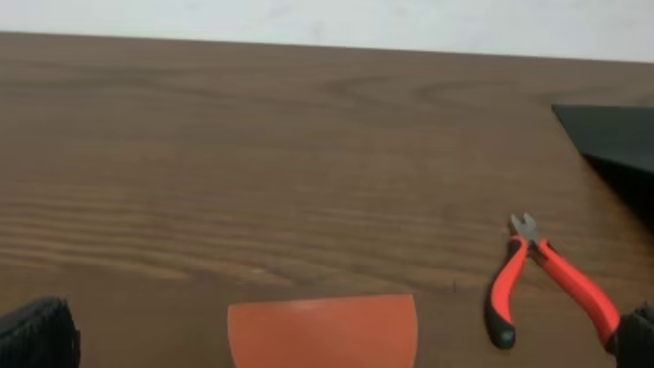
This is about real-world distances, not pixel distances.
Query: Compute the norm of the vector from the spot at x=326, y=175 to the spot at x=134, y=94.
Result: roughly 21.5 cm
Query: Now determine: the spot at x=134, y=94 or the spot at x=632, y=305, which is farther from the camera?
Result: The spot at x=134, y=94 is the more distant one.
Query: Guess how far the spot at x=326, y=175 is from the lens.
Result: The depth is 41.5 cm.
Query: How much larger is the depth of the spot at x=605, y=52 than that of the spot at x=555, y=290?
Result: Around 24.5 cm, I think.
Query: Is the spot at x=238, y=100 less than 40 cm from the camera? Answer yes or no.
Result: no
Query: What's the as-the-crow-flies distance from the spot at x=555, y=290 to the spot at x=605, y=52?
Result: I get 35.7 cm.
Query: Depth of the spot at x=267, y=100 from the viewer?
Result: It's about 50.7 cm away.
